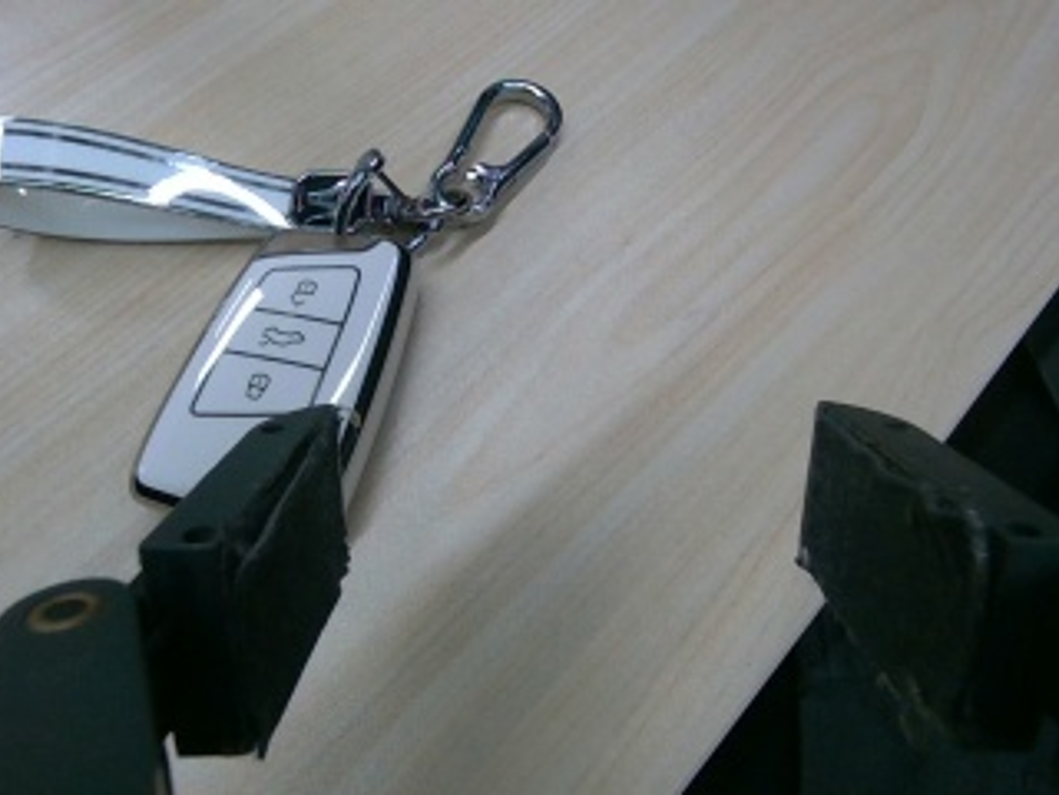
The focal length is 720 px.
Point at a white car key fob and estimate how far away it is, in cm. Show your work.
Location: (299, 349)
Endpoints: (199, 344), (383, 411)
Apparent size = sqrt((383 - 199)^2 + (411 - 344)^2) = 196 px
Actual size ≈ 3.8 cm
Distance = focal length * actual size / apparent size = 720 * 3.8 / 196 = 14.0 cm
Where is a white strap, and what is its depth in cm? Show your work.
Location: (47, 177)
Endpoints: (110, 238), (127, 140)
Apparent size = sqrt((127 - 110)^2 + (238 - 140)^2) = 99 px
Actual size ≈ 2.1 cm
Distance = focal length * actual size / apparent size = 720 * 2.1 / 99 = 15.3 cm
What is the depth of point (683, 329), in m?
0.159
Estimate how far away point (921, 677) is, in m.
0.073
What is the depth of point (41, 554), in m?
0.136
